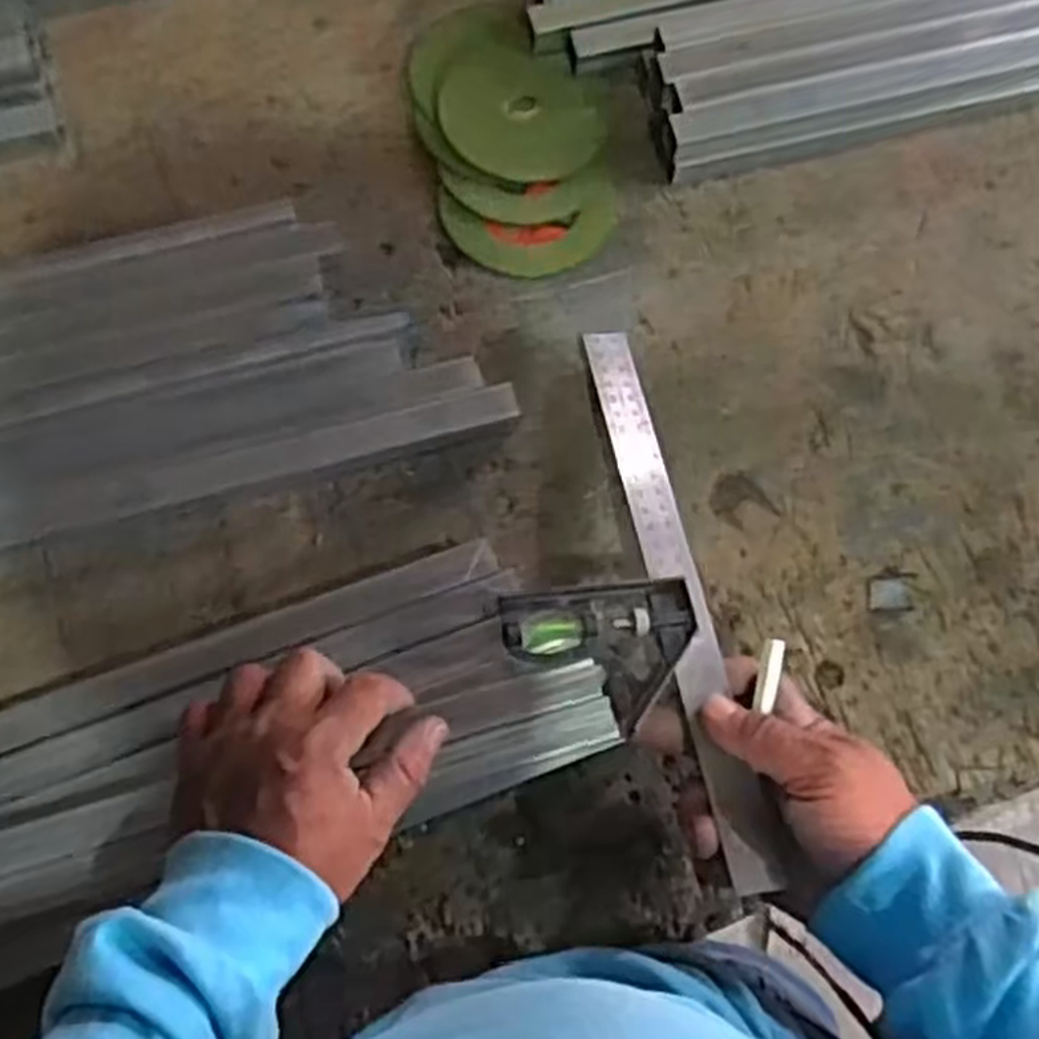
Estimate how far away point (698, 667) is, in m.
0.488
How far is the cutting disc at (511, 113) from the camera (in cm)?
62.0
